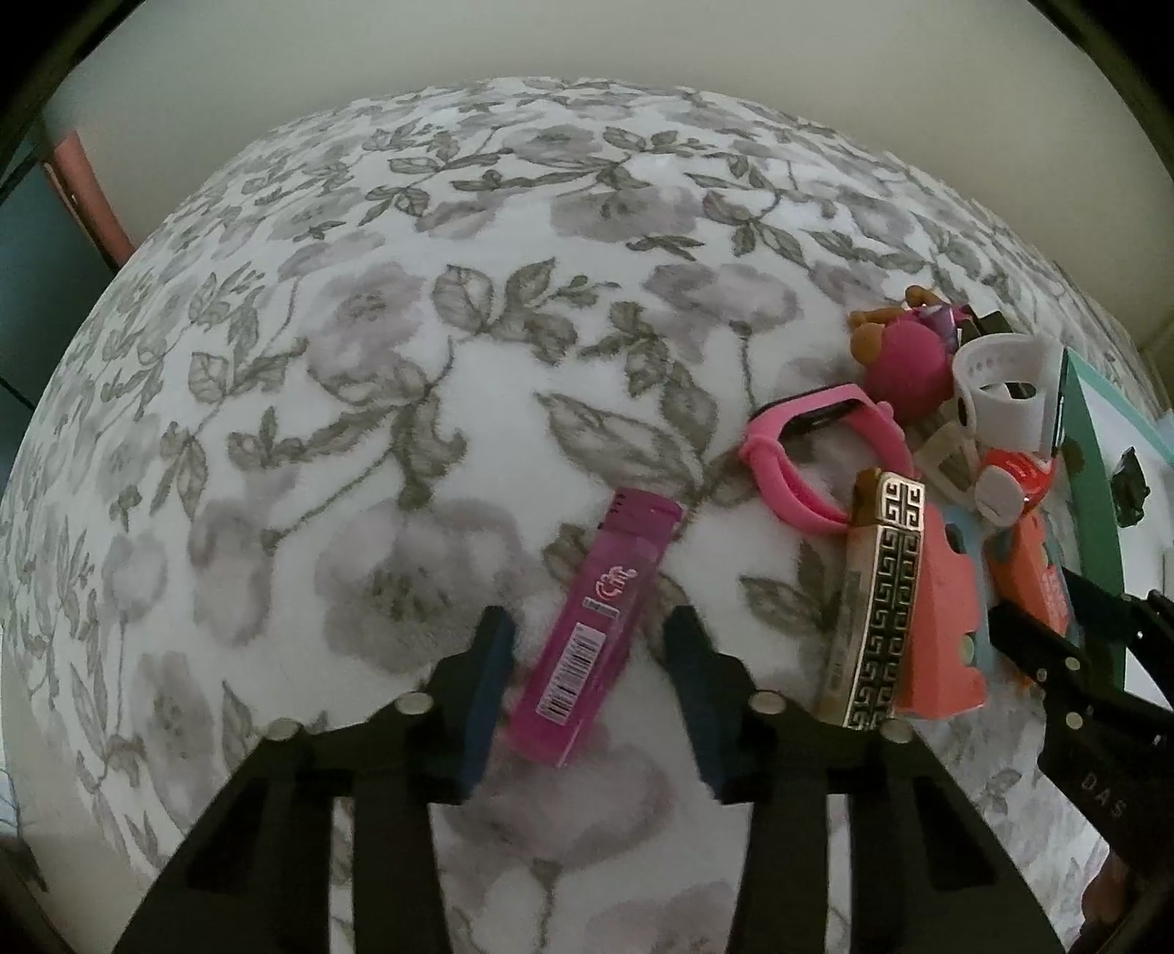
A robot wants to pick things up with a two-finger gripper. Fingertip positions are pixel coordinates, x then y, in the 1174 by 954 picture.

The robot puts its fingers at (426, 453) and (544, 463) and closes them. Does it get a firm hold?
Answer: No

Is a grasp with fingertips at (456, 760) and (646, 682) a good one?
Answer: No

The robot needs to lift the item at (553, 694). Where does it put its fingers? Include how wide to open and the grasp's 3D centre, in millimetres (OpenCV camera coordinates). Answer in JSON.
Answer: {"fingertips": [[528, 771], [642, 480]], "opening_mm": 90, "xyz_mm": [1, 32, 120]}

